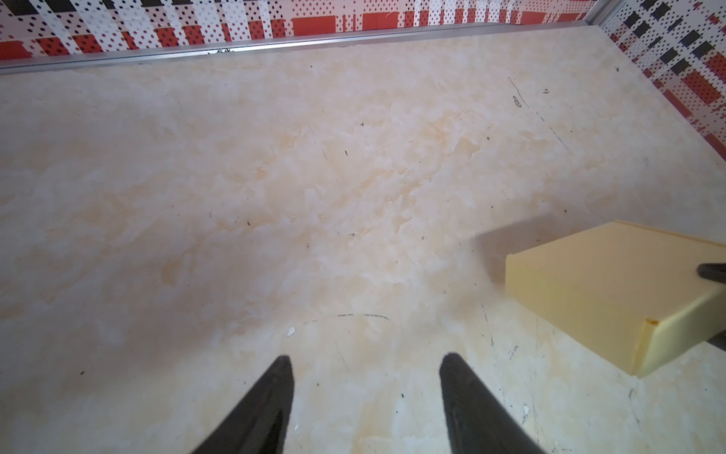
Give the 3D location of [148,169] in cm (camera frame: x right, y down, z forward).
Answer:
(-21.1, -4.9, 24.5)

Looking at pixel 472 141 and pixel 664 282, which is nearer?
pixel 664 282

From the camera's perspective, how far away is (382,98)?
346 millimetres

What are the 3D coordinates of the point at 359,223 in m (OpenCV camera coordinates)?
(-0.009, -0.001, 0.270)

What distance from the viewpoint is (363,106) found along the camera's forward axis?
0.334 meters

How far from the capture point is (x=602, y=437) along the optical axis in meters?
0.239

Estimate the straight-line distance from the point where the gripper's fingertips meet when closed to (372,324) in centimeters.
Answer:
14.5

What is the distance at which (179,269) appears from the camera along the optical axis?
21.9 centimetres

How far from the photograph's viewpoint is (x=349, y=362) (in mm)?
219

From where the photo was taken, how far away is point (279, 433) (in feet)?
0.270

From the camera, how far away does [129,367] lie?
0.616 feet

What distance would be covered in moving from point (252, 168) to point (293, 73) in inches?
5.67

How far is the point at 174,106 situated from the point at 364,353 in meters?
0.309

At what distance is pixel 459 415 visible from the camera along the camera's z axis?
0.079m

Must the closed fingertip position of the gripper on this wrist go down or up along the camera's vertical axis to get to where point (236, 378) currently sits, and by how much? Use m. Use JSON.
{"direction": "down", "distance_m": 0.061}

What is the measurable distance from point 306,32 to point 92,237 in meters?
0.365

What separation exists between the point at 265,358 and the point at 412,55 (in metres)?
0.421

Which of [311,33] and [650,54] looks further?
[650,54]

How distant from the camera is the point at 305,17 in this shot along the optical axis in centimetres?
38.0

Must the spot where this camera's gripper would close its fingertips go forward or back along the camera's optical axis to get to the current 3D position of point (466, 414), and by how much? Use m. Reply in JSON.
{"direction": "back", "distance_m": 0.020}

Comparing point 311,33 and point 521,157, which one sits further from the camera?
point 311,33

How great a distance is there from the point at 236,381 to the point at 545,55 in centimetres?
65.3

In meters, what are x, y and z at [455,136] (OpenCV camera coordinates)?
(0.117, -0.110, 0.346)

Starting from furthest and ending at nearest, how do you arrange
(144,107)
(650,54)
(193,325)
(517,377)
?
(650,54), (144,107), (517,377), (193,325)

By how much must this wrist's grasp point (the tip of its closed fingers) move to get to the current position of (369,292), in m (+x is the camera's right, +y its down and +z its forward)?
(0.002, 0.010, 0.150)

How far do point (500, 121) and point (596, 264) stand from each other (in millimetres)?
242

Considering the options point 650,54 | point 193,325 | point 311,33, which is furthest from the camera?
point 650,54
